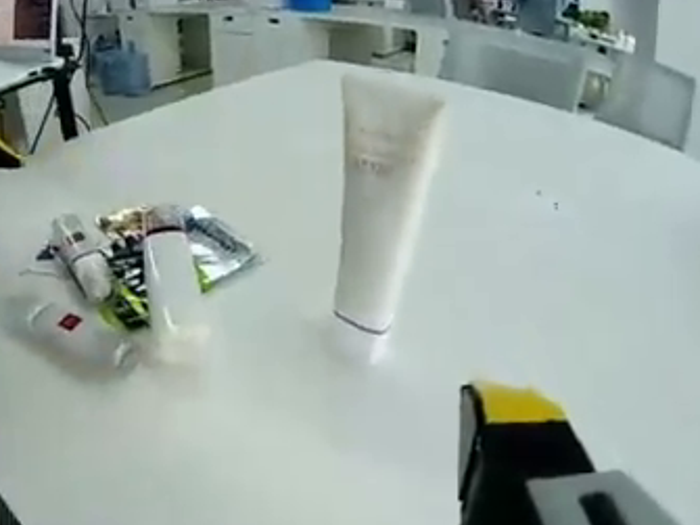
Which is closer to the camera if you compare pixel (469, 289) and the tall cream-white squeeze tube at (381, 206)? tall cream-white squeeze tube at (381, 206)
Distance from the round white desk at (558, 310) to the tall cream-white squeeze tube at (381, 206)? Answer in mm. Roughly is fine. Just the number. 231
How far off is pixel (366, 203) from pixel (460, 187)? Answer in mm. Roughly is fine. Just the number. 341
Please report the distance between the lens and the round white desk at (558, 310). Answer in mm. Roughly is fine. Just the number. 370
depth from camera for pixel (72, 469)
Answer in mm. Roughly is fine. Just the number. 200
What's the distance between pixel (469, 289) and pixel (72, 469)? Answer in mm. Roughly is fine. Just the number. 334
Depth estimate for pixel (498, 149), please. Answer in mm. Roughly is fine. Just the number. 679
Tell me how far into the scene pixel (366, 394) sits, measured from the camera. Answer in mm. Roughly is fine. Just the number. 286
